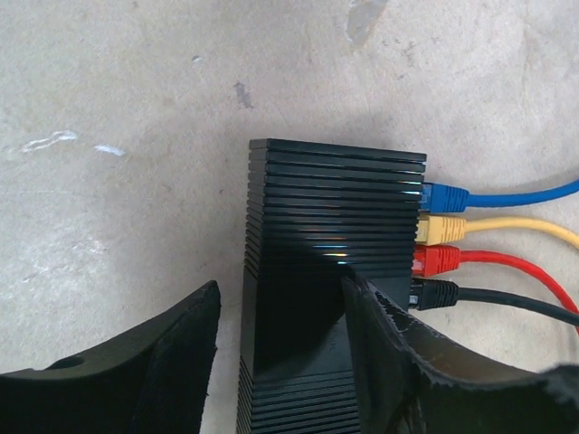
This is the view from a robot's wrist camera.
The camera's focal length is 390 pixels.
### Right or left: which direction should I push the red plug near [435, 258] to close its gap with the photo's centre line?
left

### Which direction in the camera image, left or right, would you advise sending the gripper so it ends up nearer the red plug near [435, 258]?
right

